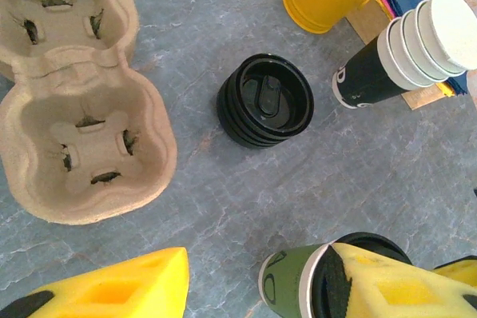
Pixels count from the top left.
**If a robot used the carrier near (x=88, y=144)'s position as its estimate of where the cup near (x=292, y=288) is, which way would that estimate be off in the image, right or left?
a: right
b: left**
b

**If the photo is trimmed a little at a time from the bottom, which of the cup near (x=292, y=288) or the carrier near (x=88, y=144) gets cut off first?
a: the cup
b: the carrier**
a

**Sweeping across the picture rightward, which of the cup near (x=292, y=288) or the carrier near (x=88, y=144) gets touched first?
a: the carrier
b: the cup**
a

